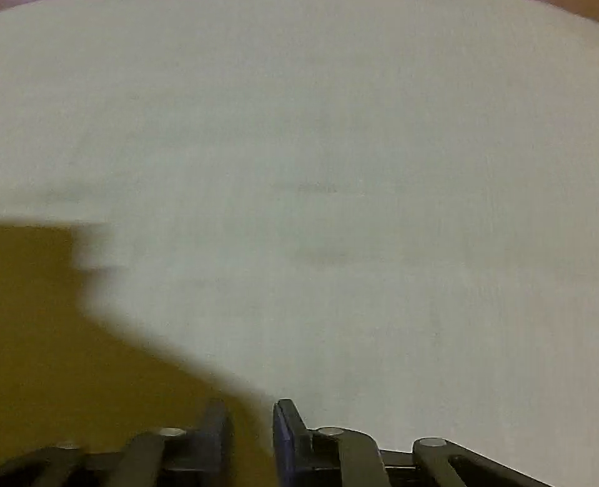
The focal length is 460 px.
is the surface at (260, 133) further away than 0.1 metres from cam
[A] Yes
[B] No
A
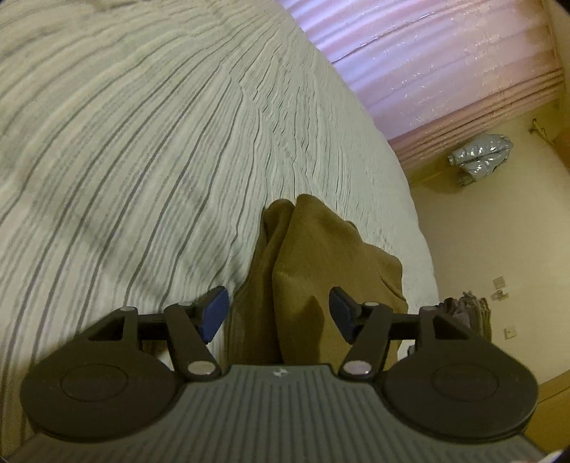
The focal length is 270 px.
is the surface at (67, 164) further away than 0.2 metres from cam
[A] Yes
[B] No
B
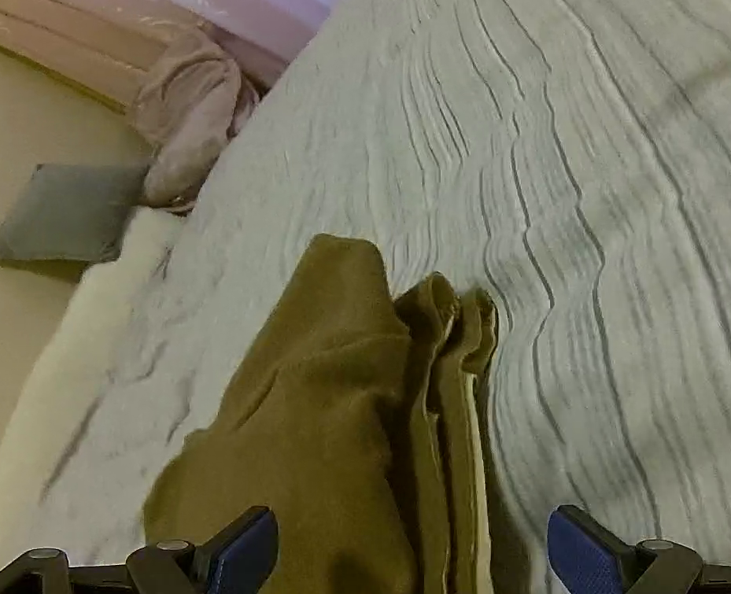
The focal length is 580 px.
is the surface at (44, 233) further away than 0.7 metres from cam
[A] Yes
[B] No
A
